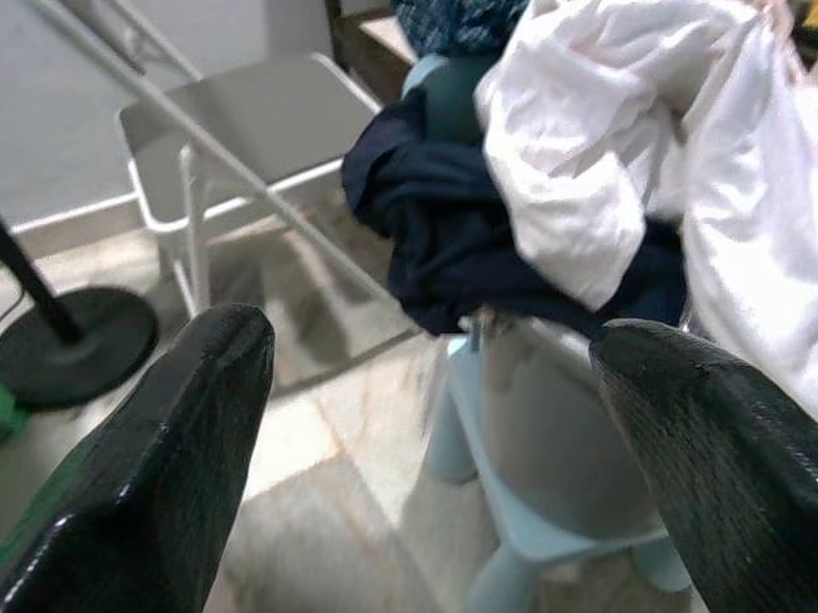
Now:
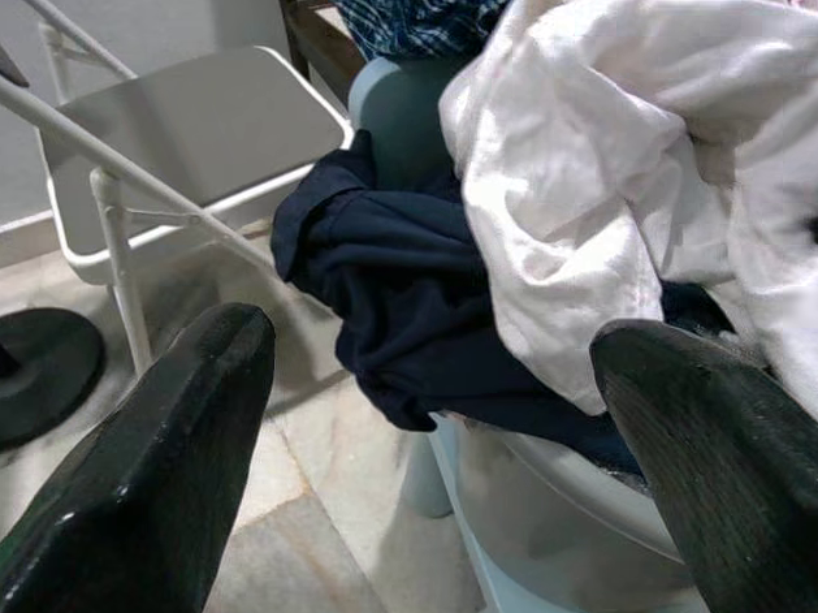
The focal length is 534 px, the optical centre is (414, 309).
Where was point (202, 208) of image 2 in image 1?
[267, 186]
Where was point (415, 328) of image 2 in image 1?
[458, 244]
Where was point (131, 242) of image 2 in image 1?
[206, 213]
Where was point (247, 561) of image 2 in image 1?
[285, 511]
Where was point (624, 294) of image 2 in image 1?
[613, 213]
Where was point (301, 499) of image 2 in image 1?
[335, 459]
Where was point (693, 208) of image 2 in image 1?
[667, 161]
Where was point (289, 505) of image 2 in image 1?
[324, 464]
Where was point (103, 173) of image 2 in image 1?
[192, 148]
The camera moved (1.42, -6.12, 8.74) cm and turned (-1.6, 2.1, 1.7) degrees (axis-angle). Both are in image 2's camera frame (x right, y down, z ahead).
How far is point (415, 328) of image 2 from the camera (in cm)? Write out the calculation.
Match in image 1: (458, 244)
Lens distortion: small
With the camera's turn undone = (458, 244) rotated by (1.6, -2.1, -1.7) degrees = (436, 228)
Shift in y = 228 - 328 = -100 px
Pixels from centre = 228 - 309 = -81 px
Depth = (focal length * move down - pixels from centre * move ahead) / shift = (534 * (-6.12) - (-81) * 8.74) / (-100) = (-3268.08 - (-707.94)) / (-100) = -2560.14 / (-100) = 25.6 cm
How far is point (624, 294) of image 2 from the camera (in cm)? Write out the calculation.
Match in image 1: (613, 213)
Lens distortion: small
With the camera's turn undone = (613, 213) rotated by (1.6, -2.1, -1.7) degrees = (589, 193)
Shift in y = 193 - 294 = -101 px
Pixels from centre = 193 - 309 = -116 px
Depth = (focal length * move down - pixels from centre * move ahead) / shift = (534 * (-6.12) - (-116) * 8.74) / (-101) = (-3268.08 - (-1013.84)) / (-101) = -2254.24 / (-101) = 22.3 cm
